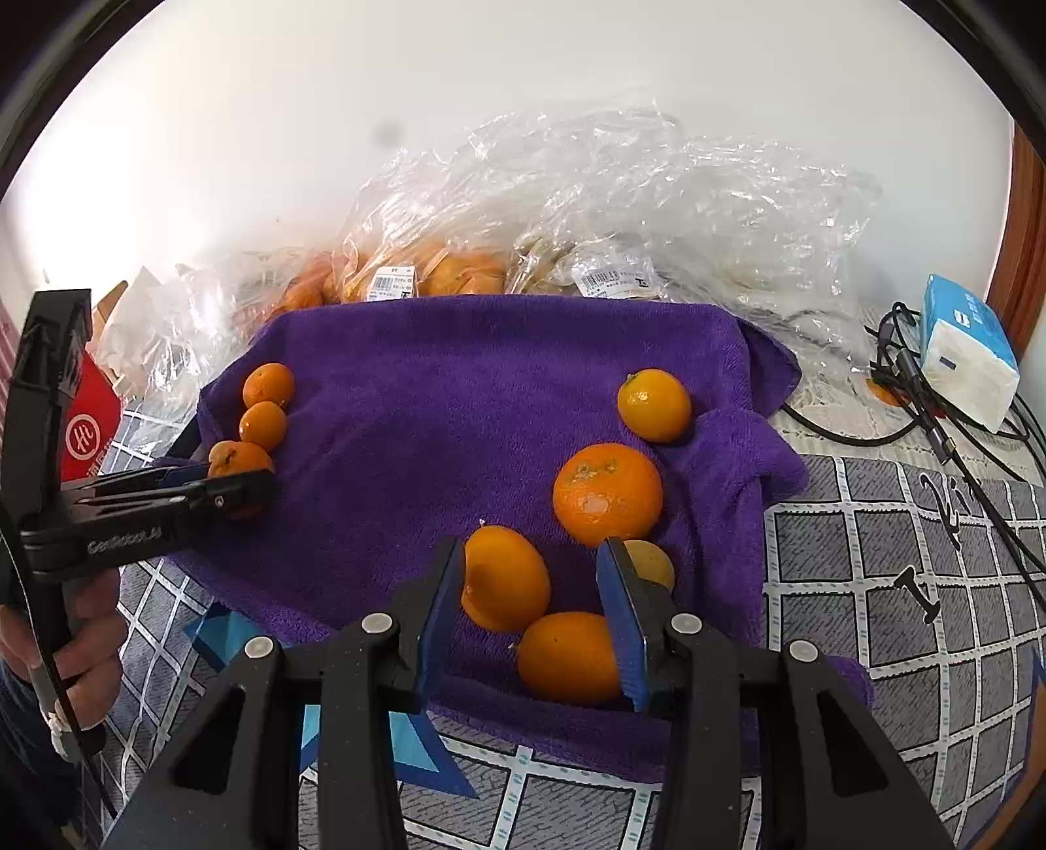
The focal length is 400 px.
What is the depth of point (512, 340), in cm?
23.9
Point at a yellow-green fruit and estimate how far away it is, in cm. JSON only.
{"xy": [652, 565], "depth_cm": 12.5}
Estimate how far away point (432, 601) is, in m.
0.084
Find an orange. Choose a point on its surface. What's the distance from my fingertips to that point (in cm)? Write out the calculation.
Where the fingertips would meet: pixel (534, 555), depth ≈ 12.9 cm
Orange: pixel (608, 491), depth ≈ 13.7 cm
Forward = object depth - fingertip depth = 13.7 - 12.9 = 0.8 cm
Right of the fingertips ≈ 2.6 cm
Down from the fingertips ≈ -2.0 cm
Straight-line distance = √(forward² + right² + down²) = √(0.8² + 2.6² + (-2.0)²) = 3.4 cm
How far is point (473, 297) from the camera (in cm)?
23.7
